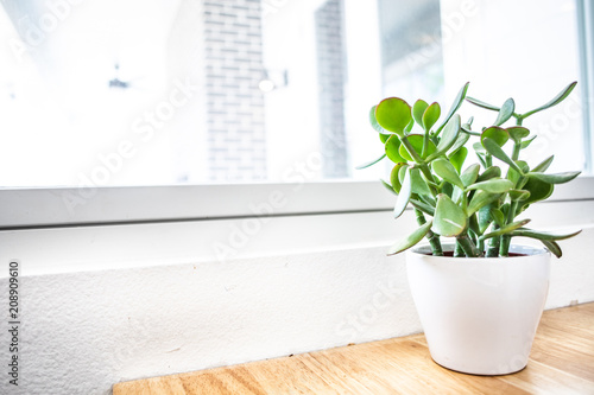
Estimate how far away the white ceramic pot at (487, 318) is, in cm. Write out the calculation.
Endpoints: (407, 281), (549, 281)
True size ≈ 19.4 cm
Size in the image = 549 - 407 = 142 px
Focal length ≈ 390 px
Distance from the camera = focal length × true size / size in the image = 390 × 19.4 / 142 = 53.3 cm
